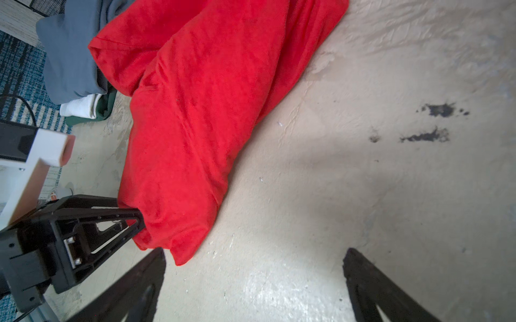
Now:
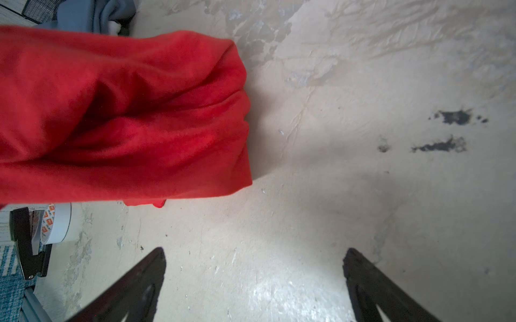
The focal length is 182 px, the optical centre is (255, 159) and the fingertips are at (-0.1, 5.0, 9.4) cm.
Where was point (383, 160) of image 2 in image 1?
[373, 150]
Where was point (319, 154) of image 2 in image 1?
[315, 144]
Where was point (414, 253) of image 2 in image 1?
[400, 234]
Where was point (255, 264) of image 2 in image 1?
[252, 248]
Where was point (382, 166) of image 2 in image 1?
[373, 155]
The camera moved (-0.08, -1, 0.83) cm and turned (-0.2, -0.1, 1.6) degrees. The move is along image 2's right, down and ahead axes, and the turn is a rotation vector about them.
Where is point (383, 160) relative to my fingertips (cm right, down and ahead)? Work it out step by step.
Same point in image 1: (373, 150)
Lens distortion: small
Without the rotation = (373, 150) rotated by (0.2, 0.1, -1.6) degrees = (373, 146)
Shift in y = 146 − 160 = -14 px
Pixels from centre = 146 − 159 = -13 px
Depth = (focal length × move down − pixels from centre × move ahead) ÷ shift = (182 × (-1) − (-13) × 0.83) ÷ (-14) = (-182 − (-10.79)) ÷ (-14) = -171.21 ÷ (-14) = 12.2 cm
Right of the camera = (x − centre x) × depth ÷ focal length = (383 − 255) × 12.2 ÷ 182 = 8.6 cm
Down from the camera = (y − centre y) × depth ÷ focal length = (160 − 159) × 12.2 ÷ 182 = 0.1 cm
Offset = (right, down, depth) − fingertips = (8.6, 0.1, 12.2) − (-0.1, 5.0, 9.4) = (8.7, -4.9, 2.8) cm
Is that point where the fingertips would close? no
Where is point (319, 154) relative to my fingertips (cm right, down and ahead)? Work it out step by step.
Same point in image 1: (315, 144)
Lens distortion: small
Without the rotation = (315, 144) rotated by (0.2, 0.1, -1.6) degrees = (315, 142)
Shift in y = 142 − 154 = -12 px
Pixels from centre = 142 − 159 = -17 px
Depth = (focal length × move down − pixels from centre × move ahead) ÷ shift = (182 × (-1) − (-17) × 0.83) ÷ (-12) = (-182 − (-14.11)) ÷ (-12) = -167.89 ÷ (-12) = 14.0 cm
Right of the camera = (x − centre x) × depth ÷ focal length = (319 − 255) × 14.0 ÷ 182 = 4.9 cm
Down from the camera = (y − centre y) × depth ÷ focal length = (154 − 159) × 14.0 ÷ 182 = -0.4 cm
Offset = (right, down, depth) − fingertips = (4.9, -0.4, 14.0) − (-0.1, 5.0, 9.4) = (5.0, -5.4, 4.6) cm
Is that point where the fingertips would close? no
